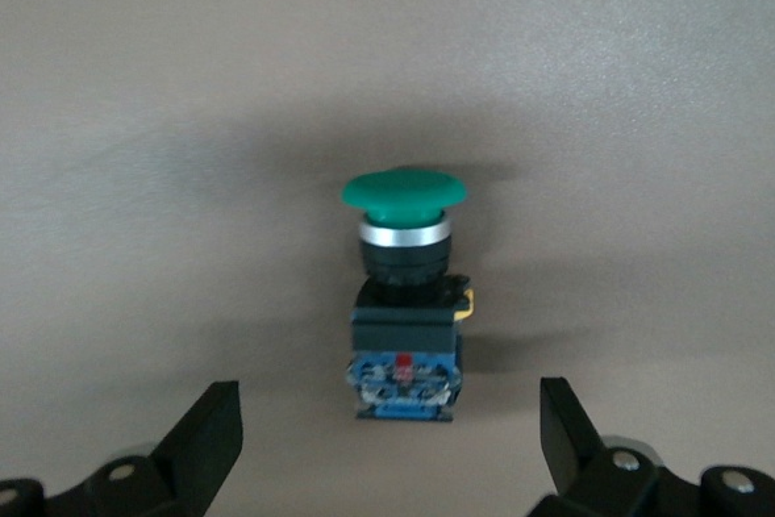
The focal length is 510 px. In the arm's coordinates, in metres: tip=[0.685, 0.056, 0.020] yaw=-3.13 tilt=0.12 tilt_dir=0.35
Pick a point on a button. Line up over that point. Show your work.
Button: at (401, 320)
Spot straight below the gripper: (390, 388)
Gap right in the picture ≈ 0.005 m
Gap up in the picture ≈ 0.026 m
Picture right, in the arm's axes = (cos(yaw), sin(yaw)) = (cos(-3.13), sin(-3.13)) = (-1.000, -0.012)
Picture up, in the arm's axes = (-sin(yaw), cos(yaw)) = (0.012, -1.000)
Move = gap right * picture right + gap up * picture up = 0.005 * (-1.000, -0.012) + 0.026 * (0.012, -1.000) = (-0.005, -0.026) m
Target = tip + move = (0.685, 0.056) + (-0.005, -0.026) = (0.680, 0.030) m
Length of the move = sqrt((-0.005)^2 + (-0.026)^2) = 0.026 m
Already lined up (within 0.02 m)? 0.026 >= 0.02, so no
